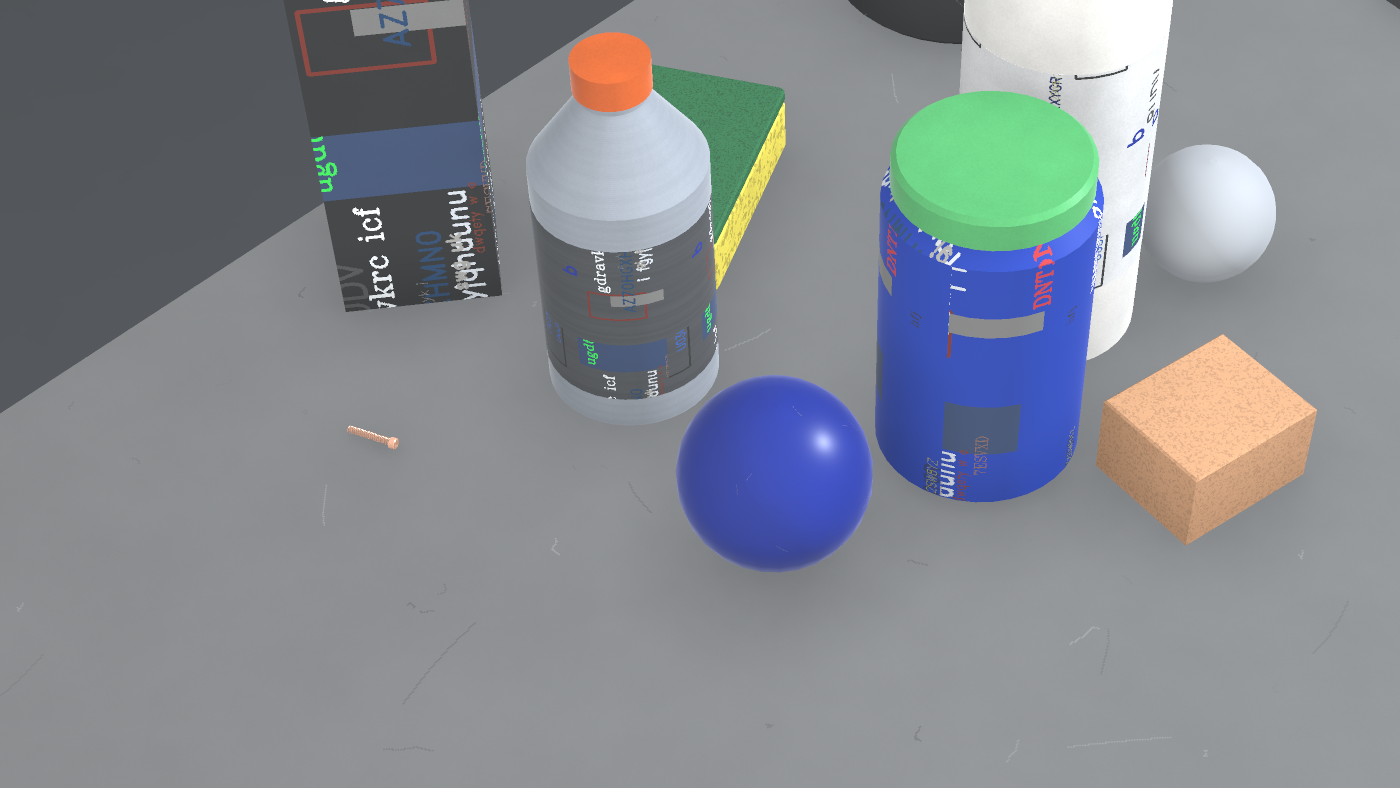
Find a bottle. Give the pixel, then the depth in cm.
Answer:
[624, 241], 88.1 cm

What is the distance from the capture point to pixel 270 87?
2.28 m

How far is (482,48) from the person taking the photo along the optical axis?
2.31 metres

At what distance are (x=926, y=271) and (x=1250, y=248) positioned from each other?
0.20 meters

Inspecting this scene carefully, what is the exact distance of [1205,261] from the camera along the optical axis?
0.97 metres

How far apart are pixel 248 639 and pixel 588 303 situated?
17.9 cm

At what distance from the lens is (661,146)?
87.5 centimetres

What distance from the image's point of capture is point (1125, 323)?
38.34 inches

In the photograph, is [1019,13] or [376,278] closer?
[1019,13]

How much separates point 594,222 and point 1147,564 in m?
0.24

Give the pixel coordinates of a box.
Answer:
(1204, 438)

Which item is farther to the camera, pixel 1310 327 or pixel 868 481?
pixel 1310 327

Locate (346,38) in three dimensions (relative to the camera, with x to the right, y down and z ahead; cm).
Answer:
(-13.4, -13.5, 90.2)

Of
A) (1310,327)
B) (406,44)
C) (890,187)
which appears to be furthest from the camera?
(1310,327)

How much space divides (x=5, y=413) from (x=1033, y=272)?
426 mm

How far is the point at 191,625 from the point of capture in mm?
890

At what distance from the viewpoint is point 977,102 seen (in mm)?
856

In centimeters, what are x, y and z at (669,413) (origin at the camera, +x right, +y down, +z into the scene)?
(-1.2, 0.8, 95.2)

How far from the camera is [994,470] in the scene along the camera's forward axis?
89.7 centimetres
